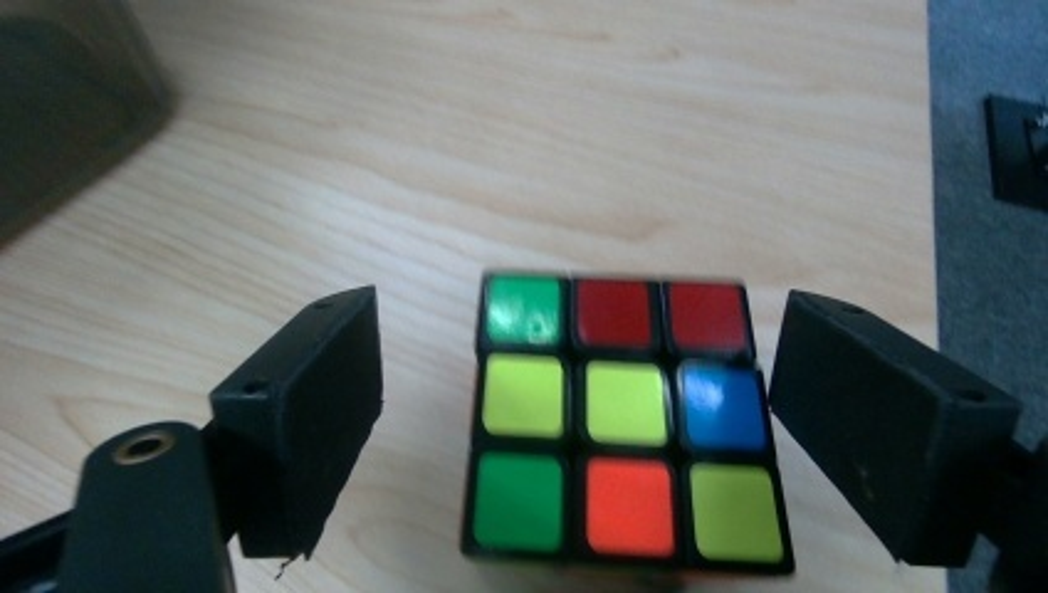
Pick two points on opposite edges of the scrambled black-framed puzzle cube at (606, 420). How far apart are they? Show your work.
Real size ~ 5.4 cm
Edge pixels: (472, 414), (769, 428)
Apparent size = sqrt((769 - 472)**2 + (428 - 414)**2) = 297 px
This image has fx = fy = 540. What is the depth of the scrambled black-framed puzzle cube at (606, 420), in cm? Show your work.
Distance = focal length * real size / apparent size = 540 * 5.4 / 297 = 9.8 cm
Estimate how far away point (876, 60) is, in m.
0.238
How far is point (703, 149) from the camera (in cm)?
21.0
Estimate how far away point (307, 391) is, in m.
0.072
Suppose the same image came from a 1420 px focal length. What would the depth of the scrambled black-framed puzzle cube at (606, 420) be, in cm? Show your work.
Distance = focal length * real size / apparent size = 1420 * 5.4 / 297 = 25.8 cm
